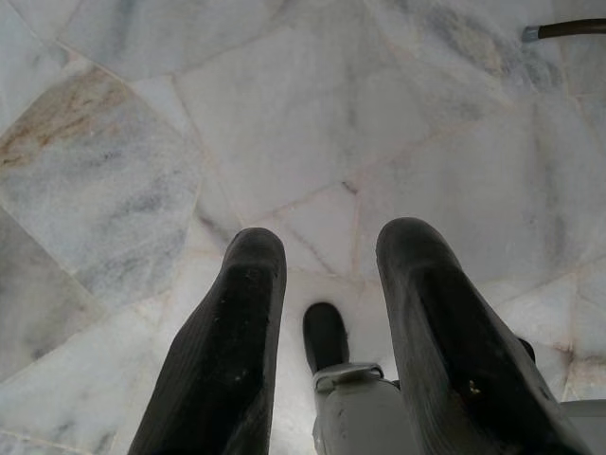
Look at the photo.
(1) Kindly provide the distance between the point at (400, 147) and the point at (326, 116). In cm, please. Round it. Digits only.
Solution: 14
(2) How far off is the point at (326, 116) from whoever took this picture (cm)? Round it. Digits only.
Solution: 69
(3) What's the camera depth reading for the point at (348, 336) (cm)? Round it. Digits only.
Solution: 65
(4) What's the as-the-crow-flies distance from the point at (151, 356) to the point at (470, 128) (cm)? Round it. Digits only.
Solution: 69
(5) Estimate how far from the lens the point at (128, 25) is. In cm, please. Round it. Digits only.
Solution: 72
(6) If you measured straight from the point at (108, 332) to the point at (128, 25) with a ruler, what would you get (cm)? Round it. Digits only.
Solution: 56
